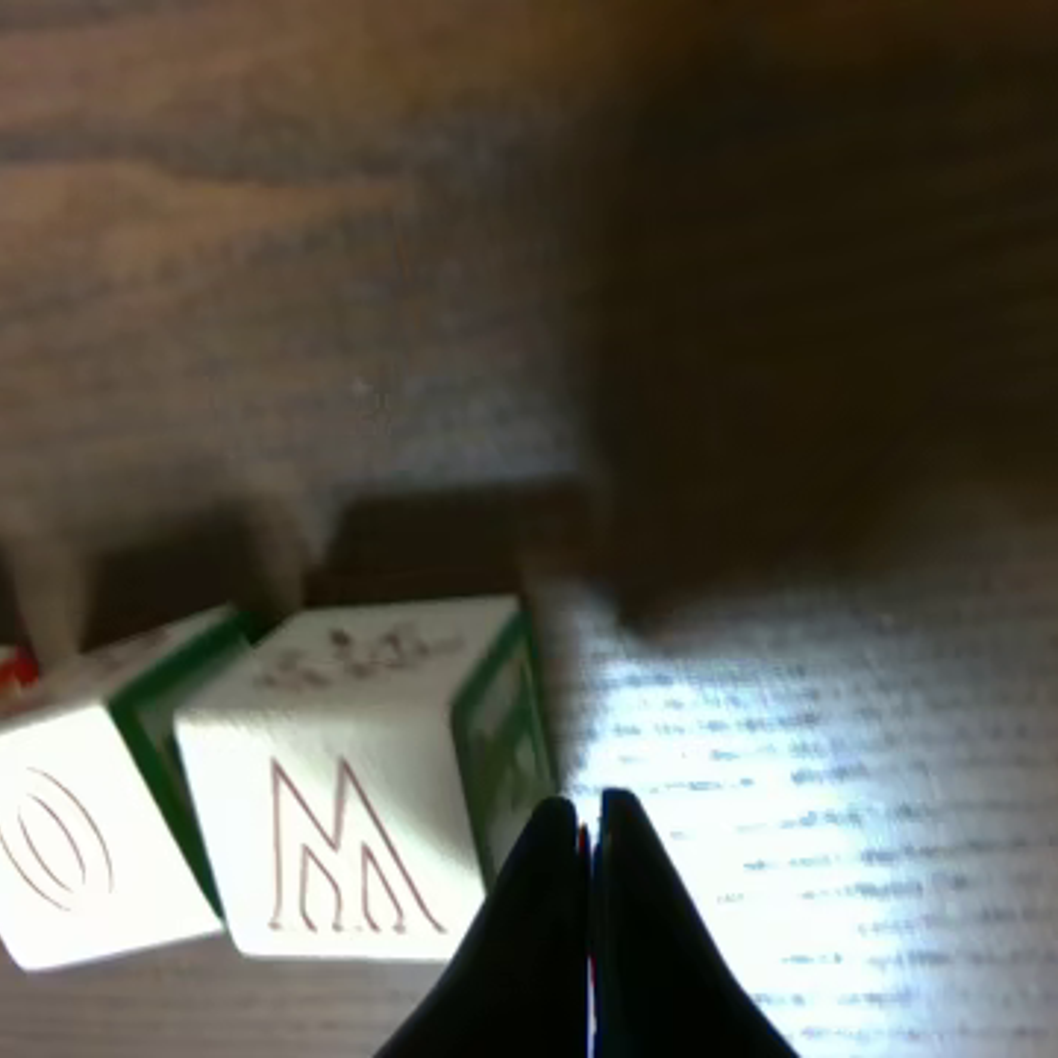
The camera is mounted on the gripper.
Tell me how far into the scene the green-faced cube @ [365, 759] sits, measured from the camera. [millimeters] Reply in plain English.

Looking through the camera, the green-faced cube @ [365, 759] is about 92 mm away.

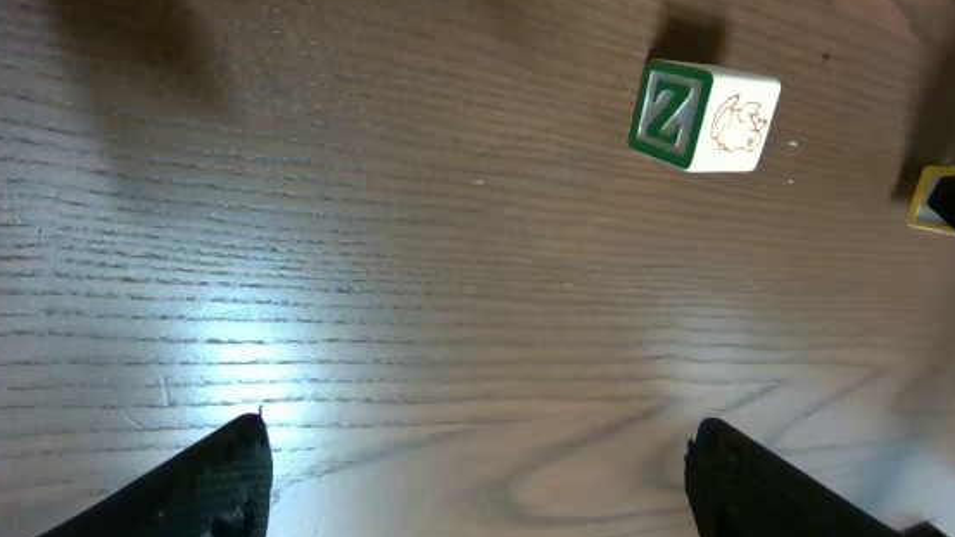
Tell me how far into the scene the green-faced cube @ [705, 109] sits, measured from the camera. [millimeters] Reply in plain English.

Looking through the camera, the green-faced cube @ [705, 109] is about 164 mm away.

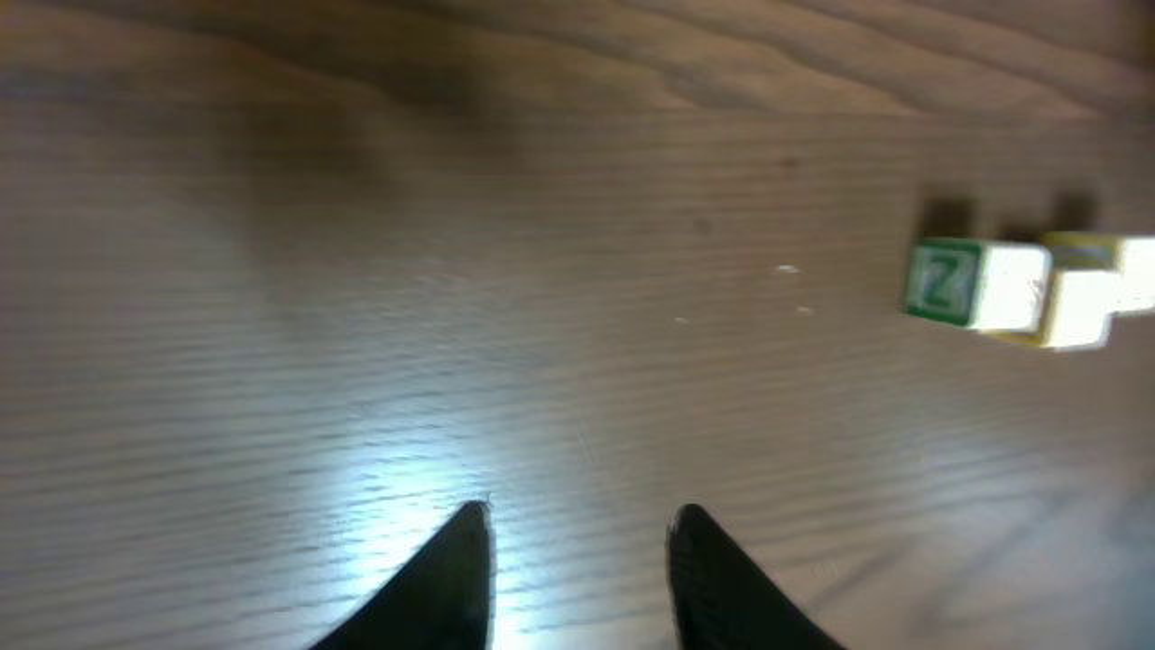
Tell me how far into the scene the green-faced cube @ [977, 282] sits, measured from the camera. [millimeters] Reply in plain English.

Looking through the camera, the green-faced cube @ [977, 282] is about 200 mm away.

